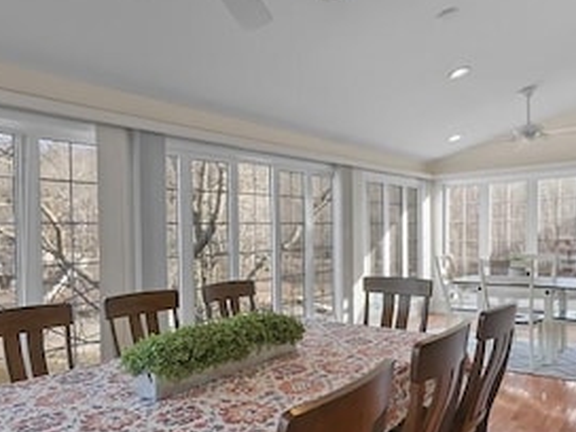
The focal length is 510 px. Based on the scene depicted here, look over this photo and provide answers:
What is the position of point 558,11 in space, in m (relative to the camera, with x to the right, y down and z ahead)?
(1.97, -1.51, 4.27)

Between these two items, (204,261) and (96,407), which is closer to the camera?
(96,407)

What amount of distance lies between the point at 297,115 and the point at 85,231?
90.7 inches

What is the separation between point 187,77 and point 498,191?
18.7 ft

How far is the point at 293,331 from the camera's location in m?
2.20

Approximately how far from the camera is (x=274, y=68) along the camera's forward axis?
12.5 feet

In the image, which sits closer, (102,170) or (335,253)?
(102,170)

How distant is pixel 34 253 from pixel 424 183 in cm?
623

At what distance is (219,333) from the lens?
1874 mm

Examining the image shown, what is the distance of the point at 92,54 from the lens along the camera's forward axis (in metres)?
2.91

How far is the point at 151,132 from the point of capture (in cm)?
355

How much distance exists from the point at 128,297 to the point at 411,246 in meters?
5.89

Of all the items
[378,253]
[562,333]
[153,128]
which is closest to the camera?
[153,128]

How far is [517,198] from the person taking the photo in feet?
25.3

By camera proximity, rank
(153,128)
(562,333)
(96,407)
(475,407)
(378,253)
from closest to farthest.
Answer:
(96,407), (475,407), (153,128), (562,333), (378,253)

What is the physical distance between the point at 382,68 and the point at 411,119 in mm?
1585

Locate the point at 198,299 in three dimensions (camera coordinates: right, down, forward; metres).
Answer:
(-0.75, 0.68, 4.05)

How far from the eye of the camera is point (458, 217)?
819cm

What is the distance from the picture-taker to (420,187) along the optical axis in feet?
26.2

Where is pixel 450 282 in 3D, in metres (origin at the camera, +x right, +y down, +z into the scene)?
(1.73, 0.76, 5.94)

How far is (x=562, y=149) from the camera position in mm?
7326

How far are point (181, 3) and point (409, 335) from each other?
6.96 ft

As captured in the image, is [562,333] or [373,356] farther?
[562,333]
